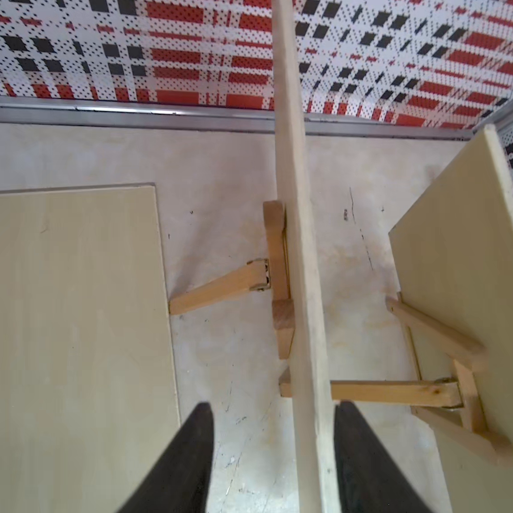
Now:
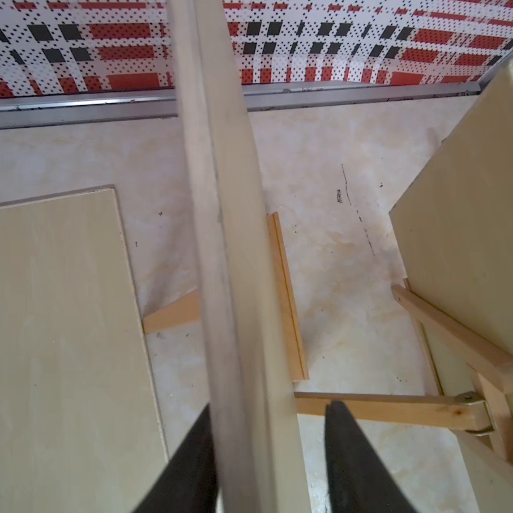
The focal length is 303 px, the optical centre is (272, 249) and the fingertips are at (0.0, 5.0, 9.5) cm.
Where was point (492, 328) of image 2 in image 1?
[466, 323]
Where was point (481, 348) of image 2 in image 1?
[458, 338]
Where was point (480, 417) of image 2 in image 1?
[453, 396]
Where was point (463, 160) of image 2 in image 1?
[450, 195]
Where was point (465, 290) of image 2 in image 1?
[447, 294]
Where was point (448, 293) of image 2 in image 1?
[434, 299]
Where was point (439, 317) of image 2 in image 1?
[425, 319]
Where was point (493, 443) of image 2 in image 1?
[462, 418]
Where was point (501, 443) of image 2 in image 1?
[468, 418]
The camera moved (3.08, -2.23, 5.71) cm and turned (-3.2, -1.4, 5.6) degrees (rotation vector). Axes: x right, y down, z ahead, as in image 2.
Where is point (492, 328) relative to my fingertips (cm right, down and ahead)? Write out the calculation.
Match in image 1: (466, 323)
Lens distortion: small
With the camera's turn undone = (466, 323) rotated by (3.2, 1.4, -5.6) degrees = (480, 287)
Parallax in y = 287 - 328 = -41 px
Pixels from centre = 287 - 249 = 38 px
Depth = (focal length × move down - pixels from centre × move ahead) / parallax = (303 × (-2.23) - 38 × 5.71) / (-41) = (-675.69 - 216.98) / (-41) = -892.67 / (-41) = 21.8 cm
Right of the camera ≈ 15.8 cm
Down from the camera ≈ 5.4 cm
From the fingertips = (right, down, depth) - fingertips = (15.8, 5.4, 21.8) - (0.0, 5.0, 9.5) = (15.8, 0.4, 12.3) cm
Between the fingers? no
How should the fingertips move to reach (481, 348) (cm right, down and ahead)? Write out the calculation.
Match in image 1: (458, 338)
Lens distortion: small
With the camera's turn undone = (458, 338) rotated by (3.2, 1.4, -5.6) degrees = (473, 302)
Parallax in y = 302 - 348 = -46 px
Pixels from centre = 302 - 249 = 53 px
Depth = (focal length × move down - pixels from centre × move ahead) / parallax = (303 × (-2.23) - 53 × 5.71) / (-46) = (-675.69 - 302.63) / (-46) = -978.32 / (-46) = 21.3 cm
Right of the camera ≈ 14.7 cm
Down from the camera ≈ 6.6 cm
From the fingertips = (right, down, depth) - fingertips = (14.7, 6.6, 21.3) - (0.0, 5.0, 9.5) = (14.7, 1.6, 11.8) cm
Between the fingers? no
